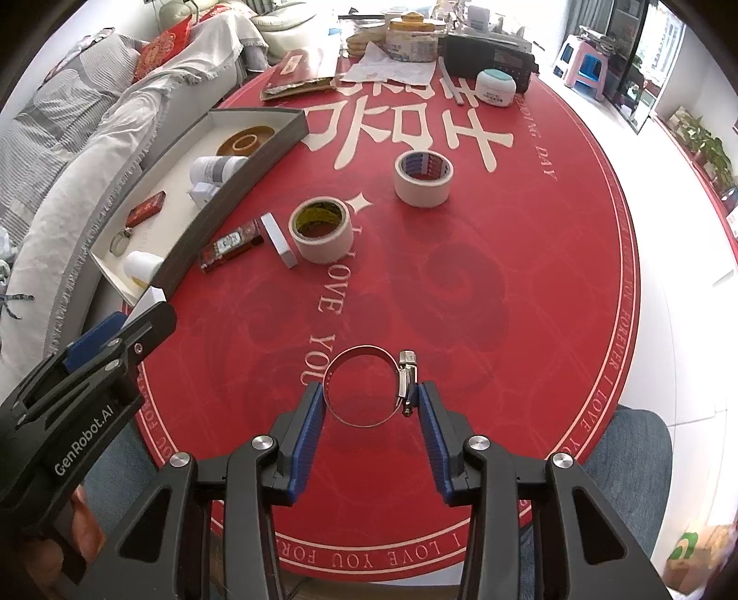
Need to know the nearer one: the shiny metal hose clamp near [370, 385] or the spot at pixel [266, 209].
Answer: Between the shiny metal hose clamp near [370, 385] and the spot at pixel [266, 209], the one closer to the camera is the shiny metal hose clamp near [370, 385].
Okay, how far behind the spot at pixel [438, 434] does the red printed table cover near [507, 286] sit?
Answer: Depth-wise, the red printed table cover near [507, 286] exceeds the spot at pixel [438, 434] by 5 inches.
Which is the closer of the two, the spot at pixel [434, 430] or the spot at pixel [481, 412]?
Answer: Of the two, the spot at pixel [434, 430] and the spot at pixel [481, 412], the one nearest the camera is the spot at pixel [434, 430].
